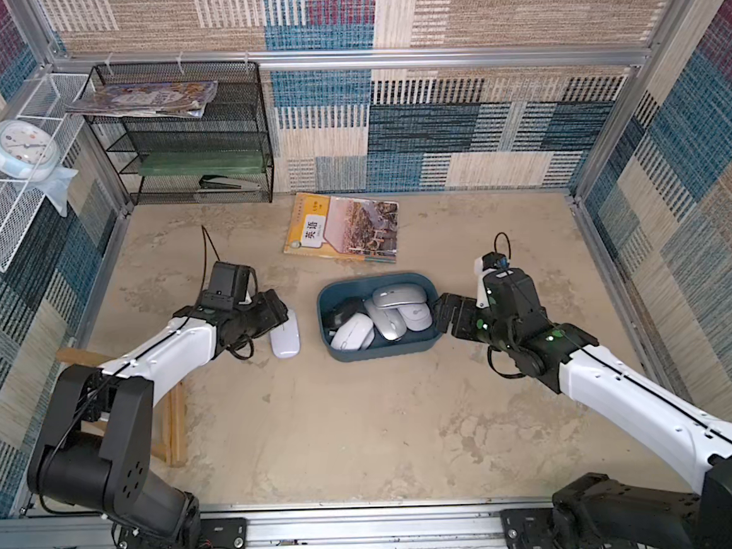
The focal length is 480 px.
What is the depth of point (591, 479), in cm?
67.8
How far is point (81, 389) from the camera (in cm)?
46.5
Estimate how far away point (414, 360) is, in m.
0.949
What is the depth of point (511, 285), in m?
0.640
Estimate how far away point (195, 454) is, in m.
0.840
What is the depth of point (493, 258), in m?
0.784
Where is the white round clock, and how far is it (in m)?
(16, 149), 0.761 m
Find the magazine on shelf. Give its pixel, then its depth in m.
(188, 98), 0.887 m
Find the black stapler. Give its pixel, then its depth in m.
(208, 181), 1.112 m
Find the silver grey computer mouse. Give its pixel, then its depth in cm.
(391, 296), 98.7 cm
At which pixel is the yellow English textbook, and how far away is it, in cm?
(355, 228), 114.5 cm
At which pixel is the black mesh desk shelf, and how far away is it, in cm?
(164, 130), 109.4 cm
